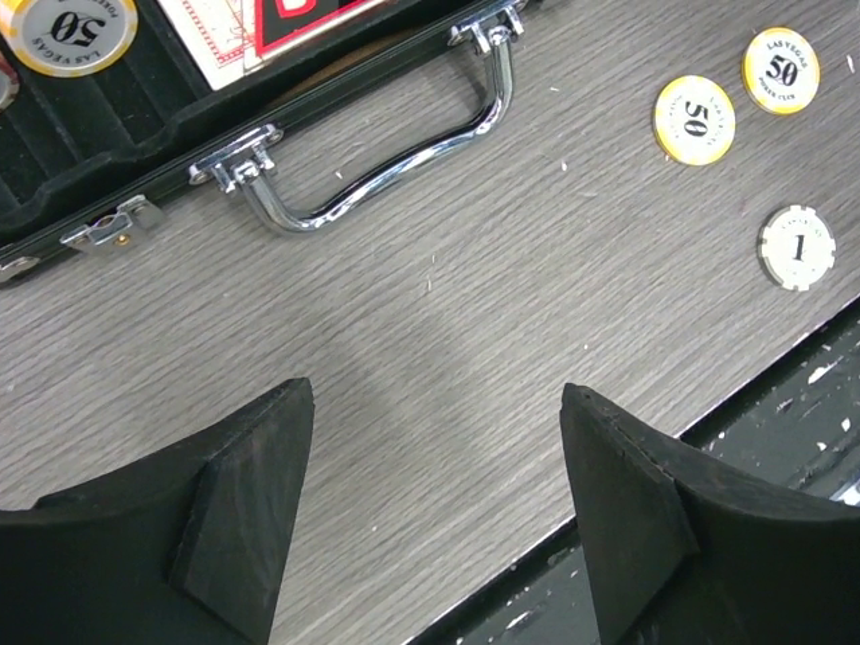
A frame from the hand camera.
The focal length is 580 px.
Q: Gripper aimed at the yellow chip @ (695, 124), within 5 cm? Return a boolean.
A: False
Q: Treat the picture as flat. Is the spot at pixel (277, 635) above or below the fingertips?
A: Below
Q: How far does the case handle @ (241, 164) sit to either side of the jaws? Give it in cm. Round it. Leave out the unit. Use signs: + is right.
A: -6
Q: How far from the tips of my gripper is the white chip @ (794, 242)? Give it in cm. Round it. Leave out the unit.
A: 21
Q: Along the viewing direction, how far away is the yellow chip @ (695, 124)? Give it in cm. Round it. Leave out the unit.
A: 26
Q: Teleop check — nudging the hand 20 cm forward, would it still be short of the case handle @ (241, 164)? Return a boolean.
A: False
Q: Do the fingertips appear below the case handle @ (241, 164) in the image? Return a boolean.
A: True
